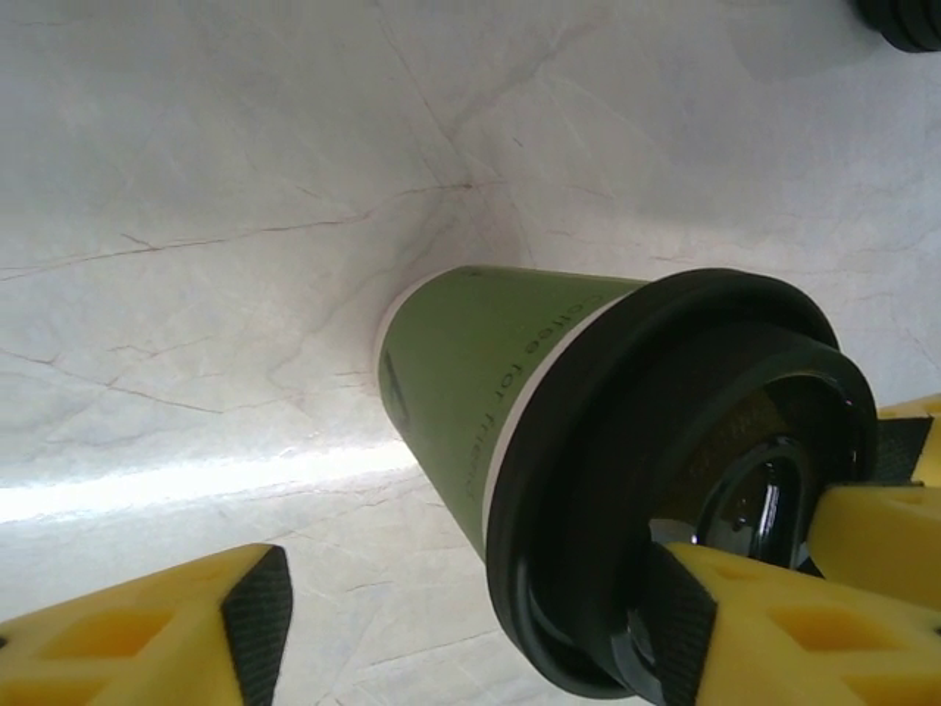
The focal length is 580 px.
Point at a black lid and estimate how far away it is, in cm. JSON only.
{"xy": [710, 393], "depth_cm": 8.7}
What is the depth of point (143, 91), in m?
0.14
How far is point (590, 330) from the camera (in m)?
0.10
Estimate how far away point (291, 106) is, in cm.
15.9
